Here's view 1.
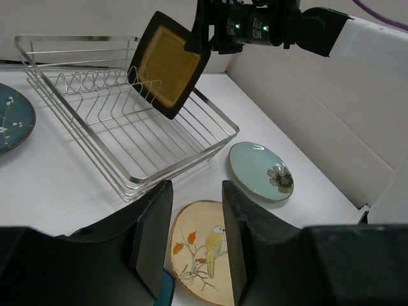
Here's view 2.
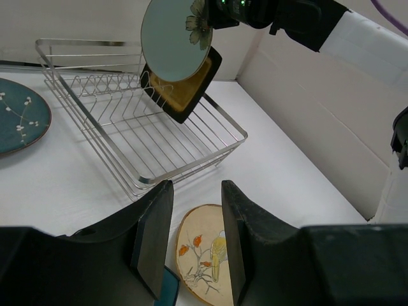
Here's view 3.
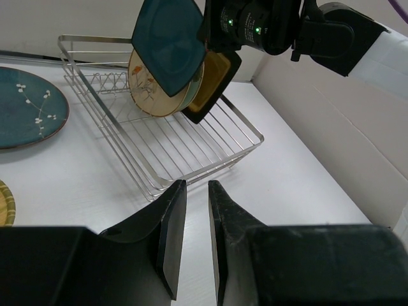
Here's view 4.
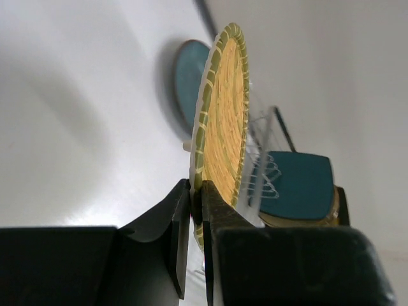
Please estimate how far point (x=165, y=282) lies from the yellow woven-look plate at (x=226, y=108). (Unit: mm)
It comes to 126 millimeters.

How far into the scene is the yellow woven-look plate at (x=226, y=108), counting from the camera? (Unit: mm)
Looks like 169 millimeters.

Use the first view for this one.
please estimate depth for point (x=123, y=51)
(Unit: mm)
I'd estimate 726 millimeters.

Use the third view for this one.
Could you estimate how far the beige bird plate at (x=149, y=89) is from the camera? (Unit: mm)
About 586 millimeters from the camera.

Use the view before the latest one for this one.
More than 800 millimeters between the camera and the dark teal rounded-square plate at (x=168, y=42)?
nope

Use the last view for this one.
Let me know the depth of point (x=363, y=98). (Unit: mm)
About 592 millimeters from the camera.

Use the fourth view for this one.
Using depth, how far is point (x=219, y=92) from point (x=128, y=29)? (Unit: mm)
About 296 millimeters apart.

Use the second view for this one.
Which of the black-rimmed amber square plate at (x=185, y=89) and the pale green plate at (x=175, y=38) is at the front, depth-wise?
Pretty sure it's the pale green plate.

